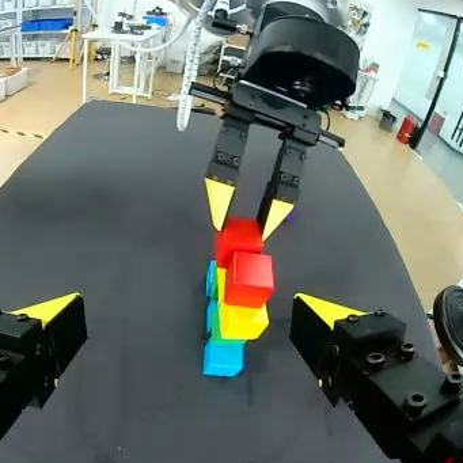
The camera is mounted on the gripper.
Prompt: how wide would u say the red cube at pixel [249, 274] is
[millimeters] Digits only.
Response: 32

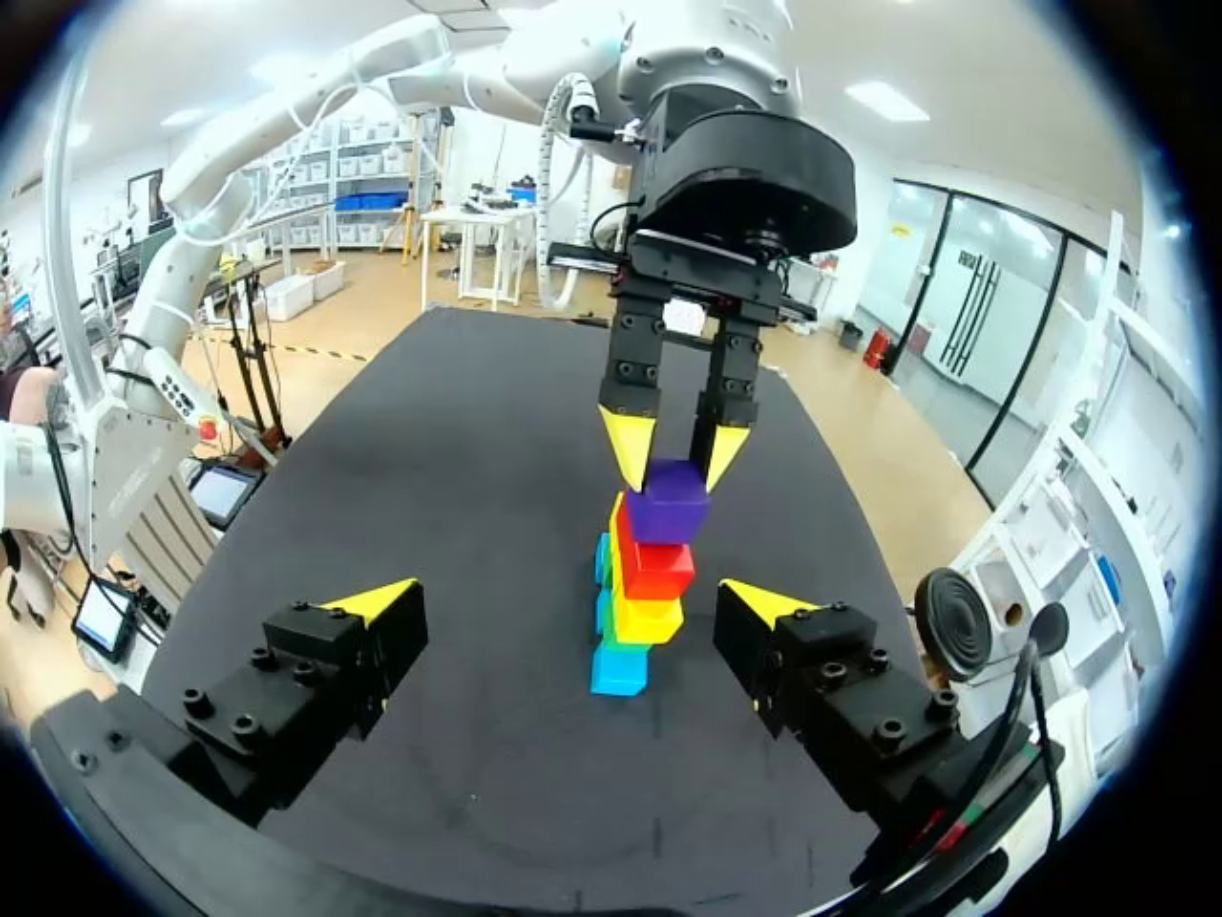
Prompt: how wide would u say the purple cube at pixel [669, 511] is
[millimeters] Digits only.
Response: 38

